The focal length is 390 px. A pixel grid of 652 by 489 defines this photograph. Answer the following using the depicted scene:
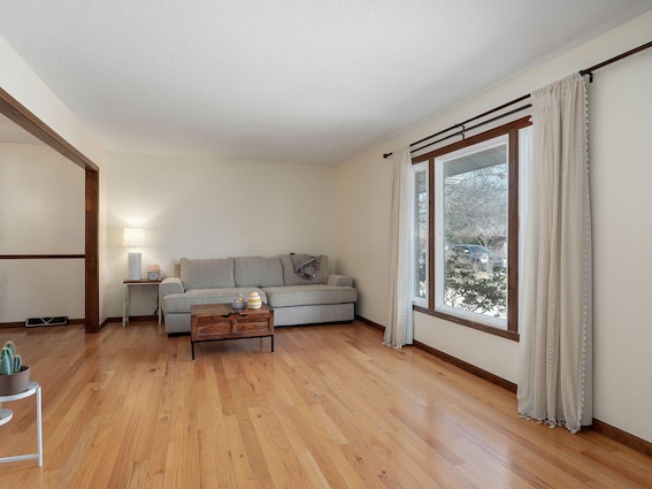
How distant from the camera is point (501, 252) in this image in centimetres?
329

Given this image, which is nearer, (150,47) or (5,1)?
(5,1)

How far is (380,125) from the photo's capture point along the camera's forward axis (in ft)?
14.4

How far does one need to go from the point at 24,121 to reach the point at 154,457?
8.62ft

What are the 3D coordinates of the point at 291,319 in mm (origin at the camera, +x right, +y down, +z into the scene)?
(-475, 1023, 5345)

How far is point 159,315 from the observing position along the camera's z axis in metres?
5.45

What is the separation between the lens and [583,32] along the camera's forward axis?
2.40 metres

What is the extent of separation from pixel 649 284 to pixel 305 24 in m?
2.45

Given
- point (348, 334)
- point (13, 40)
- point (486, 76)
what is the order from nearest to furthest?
1. point (13, 40)
2. point (486, 76)
3. point (348, 334)

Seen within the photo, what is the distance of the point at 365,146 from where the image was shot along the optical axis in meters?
5.35

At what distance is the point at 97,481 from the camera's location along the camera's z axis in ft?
6.15

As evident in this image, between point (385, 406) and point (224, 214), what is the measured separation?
427cm

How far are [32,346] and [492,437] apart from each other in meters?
4.68

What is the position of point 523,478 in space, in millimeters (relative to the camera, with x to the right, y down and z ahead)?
(977, 1154, 1934)

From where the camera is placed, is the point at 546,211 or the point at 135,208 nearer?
the point at 546,211

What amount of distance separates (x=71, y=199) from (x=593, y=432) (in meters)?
6.31

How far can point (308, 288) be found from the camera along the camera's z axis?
18.4ft

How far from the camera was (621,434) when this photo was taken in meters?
2.29

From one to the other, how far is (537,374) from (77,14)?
11.7ft

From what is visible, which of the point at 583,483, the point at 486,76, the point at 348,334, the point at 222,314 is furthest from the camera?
the point at 348,334

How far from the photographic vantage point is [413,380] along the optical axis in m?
3.31

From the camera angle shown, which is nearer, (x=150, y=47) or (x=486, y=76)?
(x=150, y=47)

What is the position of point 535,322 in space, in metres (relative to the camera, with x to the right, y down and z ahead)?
(1.45, 0.54, 2.71)
